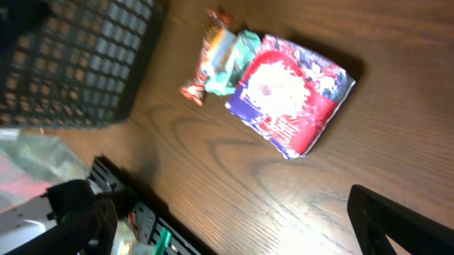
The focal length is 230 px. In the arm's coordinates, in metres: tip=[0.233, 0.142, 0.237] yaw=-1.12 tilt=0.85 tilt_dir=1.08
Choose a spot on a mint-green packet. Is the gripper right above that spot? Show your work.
Mint-green packet: pixel (221, 84)
Spot straight below the gripper: (333, 189)
Offset right in the image: about -0.142 m
Offset up in the image: about 0.160 m
Image right, in the arm's axes = (cos(yaw), sin(yaw)) = (cos(-1.12), sin(-1.12)) = (0.436, -0.900)
Image up, in the arm's axes = (-sin(yaw), cos(yaw)) = (0.900, 0.436)
Move = offset right * image right + offset up * image up = -0.142 * (0.436, -0.900) + 0.160 * (0.900, 0.436) = (0.082, 0.198) m
Target = tip + move = (0.233, 0.142) + (0.082, 0.198) = (0.315, 0.340) m
Distance to move = sqrt(0.082^2 + 0.198^2) = 0.214 m
Lined up (within 0.02 m)? 0.214 >= 0.02, so no
